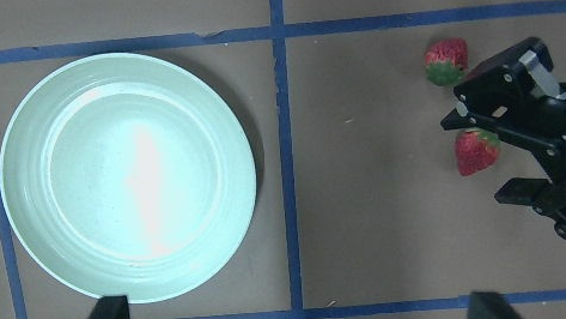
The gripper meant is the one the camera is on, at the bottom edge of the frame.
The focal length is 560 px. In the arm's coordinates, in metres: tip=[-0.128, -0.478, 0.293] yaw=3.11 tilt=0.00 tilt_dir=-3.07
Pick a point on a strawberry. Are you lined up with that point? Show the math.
Strawberry: pixel (445, 58)
Spot straight below the gripper: (278, 142)
Gap right in the picture: about 0.122 m
Gap up in the picture: about 0.065 m
Picture right, in the arm's axes = (cos(yaw), sin(yaw)) = (cos(3.11), sin(3.11)) = (-1.000, 0.032)
Picture up, in the arm's axes = (-sin(yaw), cos(yaw)) = (-0.032, -1.000)
Move = gap right * picture right + gap up * picture up = 0.122 * (-1.000, 0.032) + 0.065 * (-0.032, -1.000) = (-0.124, -0.061) m
Target = tip + move = (-0.128, -0.478) + (-0.124, -0.061) = (-0.252, -0.539) m
Length of the move = sqrt((-0.124)^2 + (-0.061)^2) = 0.138 m
Lined up (within 0.02 m)? 0.138 >= 0.02, so no
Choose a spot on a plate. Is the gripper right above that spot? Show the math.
Plate: pixel (129, 168)
Spot straight below the gripper: (278, 142)
Gap right in the picture: about -0.119 m
Gap up in the picture: about -0.018 m
Picture right, in the arm's axes = (cos(yaw), sin(yaw)) = (cos(3.11), sin(3.11)) = (-1.000, 0.032)
Picture up, in the arm's axes = (-sin(yaw), cos(yaw)) = (-0.032, -1.000)
Move = gap right * picture right + gap up * picture up = -0.119 * (-1.000, 0.032) + (-0.018) * (-0.032, -1.000) = (0.120, 0.014) m
Target = tip + move = (-0.128, -0.478) + (0.120, 0.014) = (-0.008, -0.464) m
Length of the move = sqrt(0.120^2 + 0.014^2) = 0.121 m
Lined up (within 0.02 m)? 0.121 >= 0.02, so no
